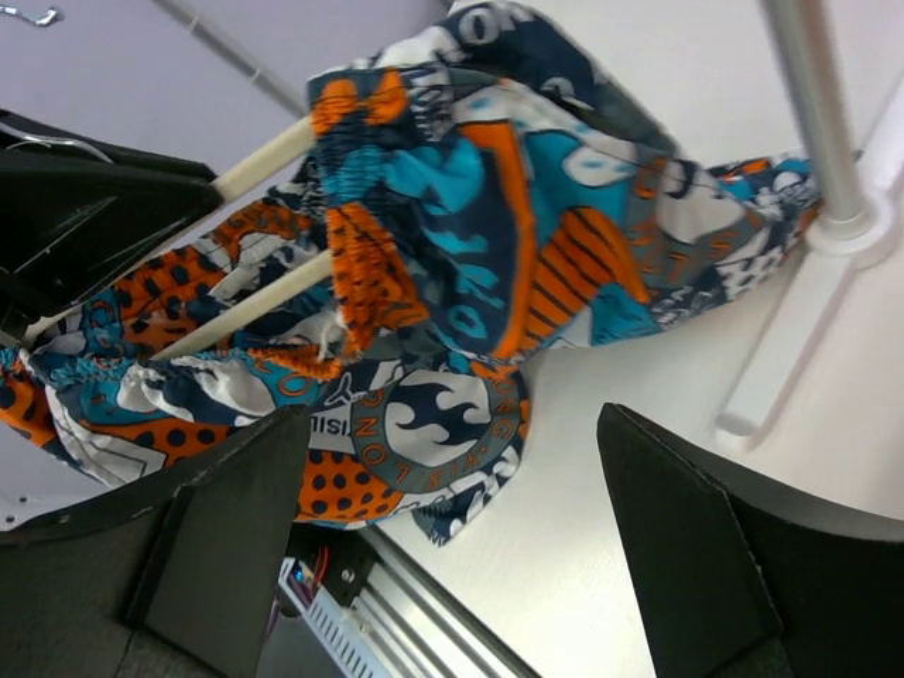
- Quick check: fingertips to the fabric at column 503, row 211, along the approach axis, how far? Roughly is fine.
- 12cm
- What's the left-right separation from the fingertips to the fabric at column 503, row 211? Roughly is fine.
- right 2cm
